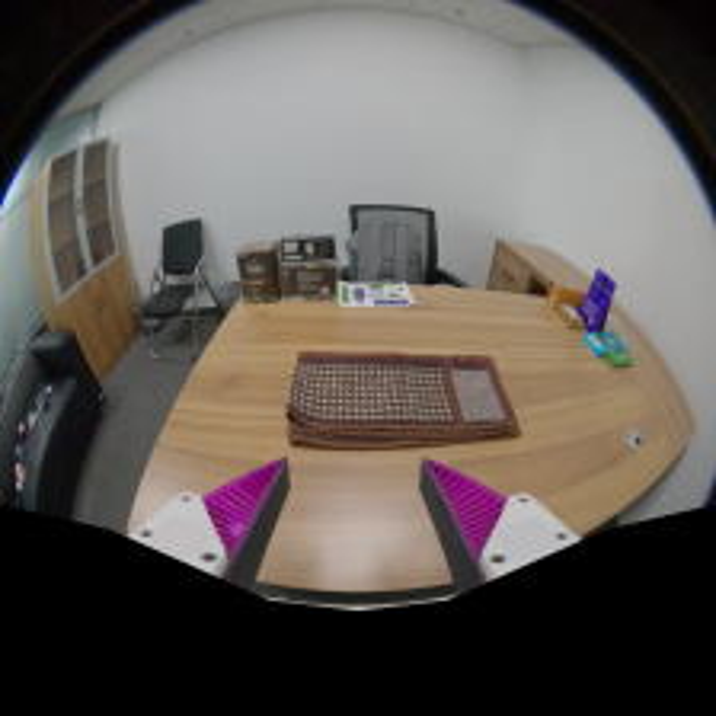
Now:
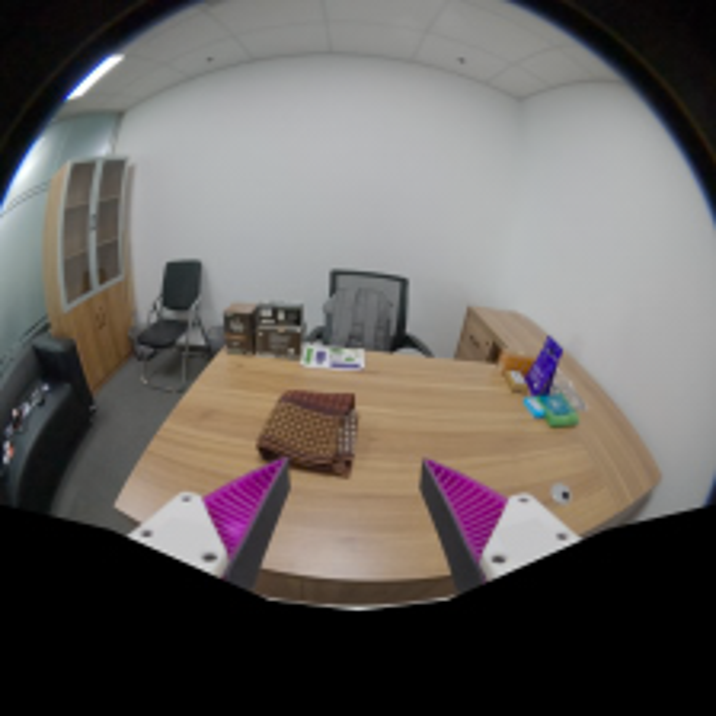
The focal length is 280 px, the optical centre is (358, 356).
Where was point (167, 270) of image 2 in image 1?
[165, 235]
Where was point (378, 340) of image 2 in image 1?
[411, 276]
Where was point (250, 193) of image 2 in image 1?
[248, 141]
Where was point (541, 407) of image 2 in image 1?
[601, 344]
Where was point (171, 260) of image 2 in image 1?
[168, 224]
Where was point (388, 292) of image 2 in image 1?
[416, 225]
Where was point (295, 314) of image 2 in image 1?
[327, 246]
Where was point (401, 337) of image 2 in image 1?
[433, 272]
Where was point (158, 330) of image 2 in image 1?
[162, 299]
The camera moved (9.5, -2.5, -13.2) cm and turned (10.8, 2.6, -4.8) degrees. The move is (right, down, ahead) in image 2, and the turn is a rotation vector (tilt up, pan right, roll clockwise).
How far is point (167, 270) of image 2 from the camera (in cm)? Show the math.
Same point in image 1: (165, 235)
Lens distortion: too large to triangulate
Depth by eye ≈ 171.3 cm
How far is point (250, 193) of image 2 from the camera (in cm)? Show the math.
Same point in image 1: (248, 141)
Lens distortion: too large to triangulate
Depth by eye ≈ 157.7 cm
